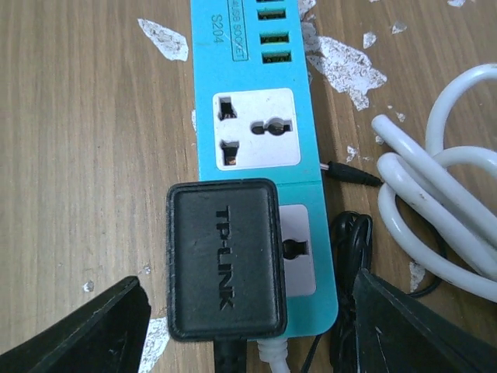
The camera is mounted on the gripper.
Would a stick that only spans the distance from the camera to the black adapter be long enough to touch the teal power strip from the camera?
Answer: No.
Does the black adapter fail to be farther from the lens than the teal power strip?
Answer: Yes.
